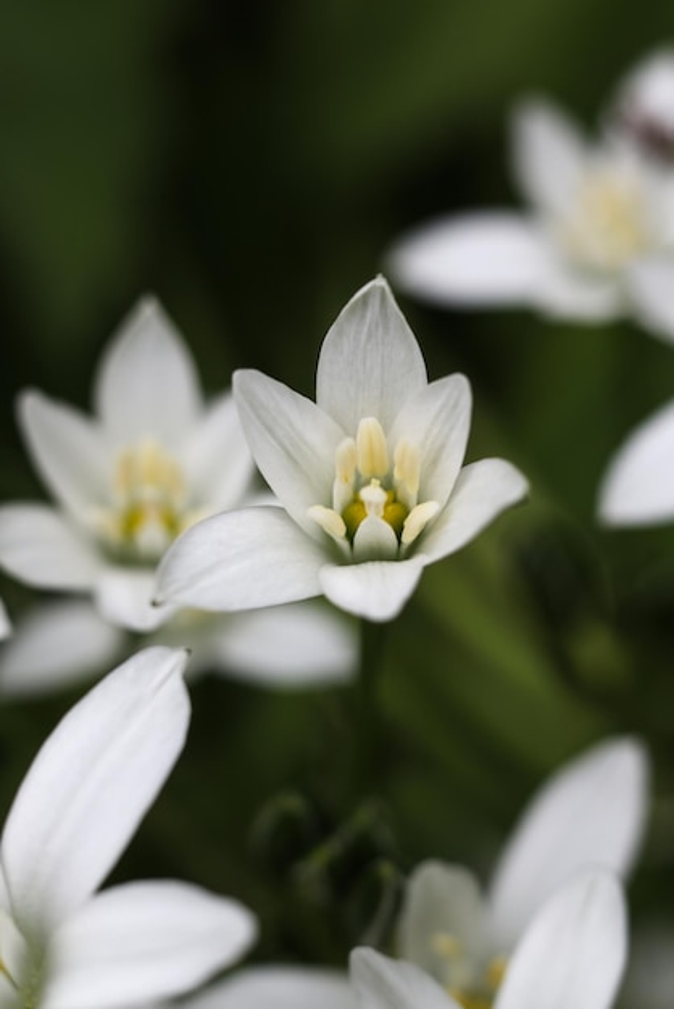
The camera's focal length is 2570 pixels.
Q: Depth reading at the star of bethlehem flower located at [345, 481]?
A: 20.5 centimetres
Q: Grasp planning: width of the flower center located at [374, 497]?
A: 1.0 centimetres
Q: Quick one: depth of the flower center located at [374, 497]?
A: 20.2 centimetres
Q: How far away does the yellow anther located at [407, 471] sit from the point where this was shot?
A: 20.3 centimetres
